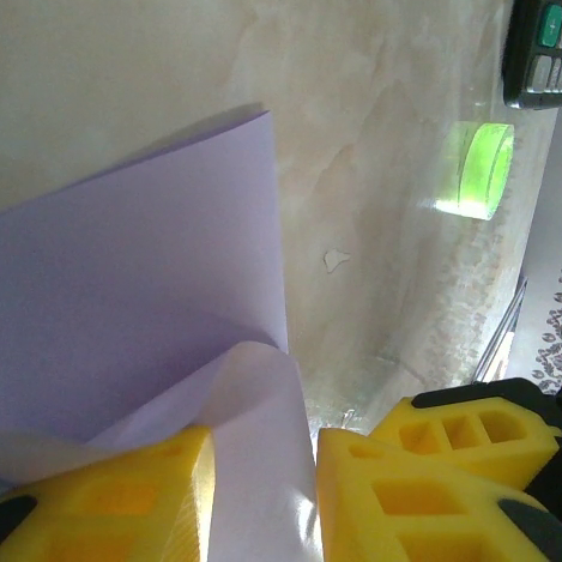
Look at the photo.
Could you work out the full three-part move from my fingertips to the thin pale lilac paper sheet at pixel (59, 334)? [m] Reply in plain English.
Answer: Looks like 0.029 metres to the left, 0.036 metres up and 0.014 metres back.
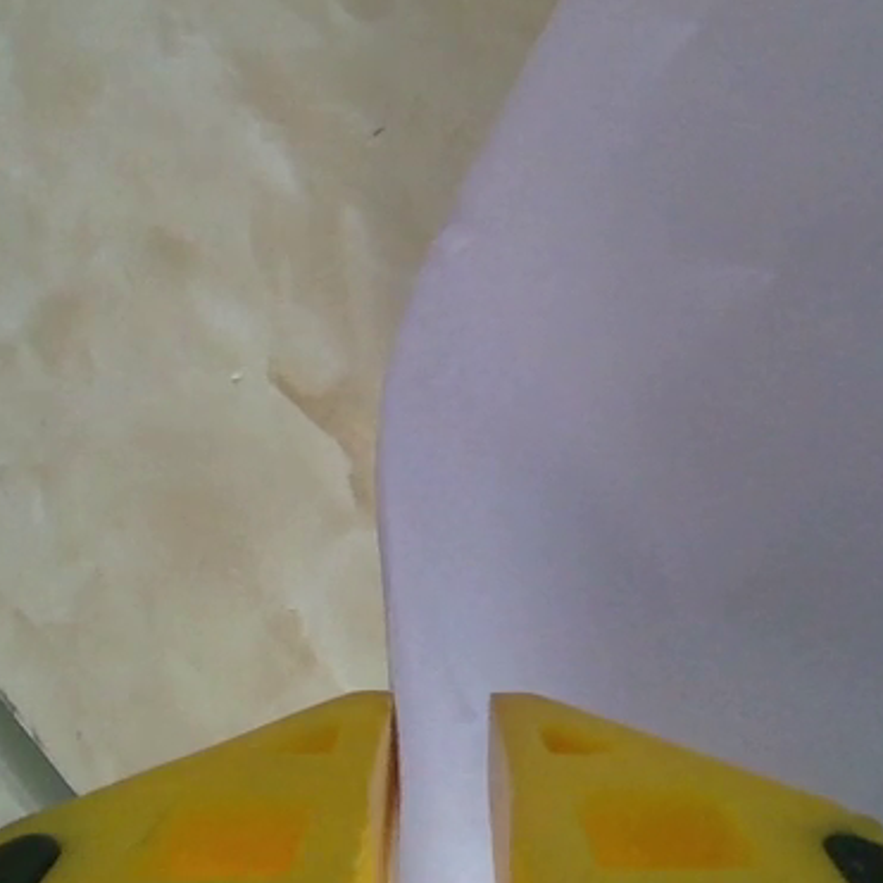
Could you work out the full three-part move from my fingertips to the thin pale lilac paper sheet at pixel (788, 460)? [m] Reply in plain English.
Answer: Looks like 0.038 metres to the right, 0.020 metres up and 0.021 metres forward.
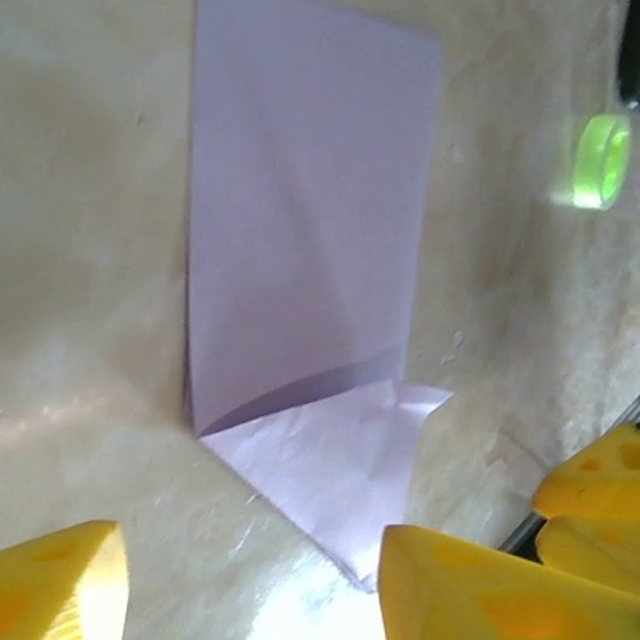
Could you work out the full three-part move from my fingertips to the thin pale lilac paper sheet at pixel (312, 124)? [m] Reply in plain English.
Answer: Looks like 0.015 metres to the right, 0.049 metres up and 0.094 metres forward.
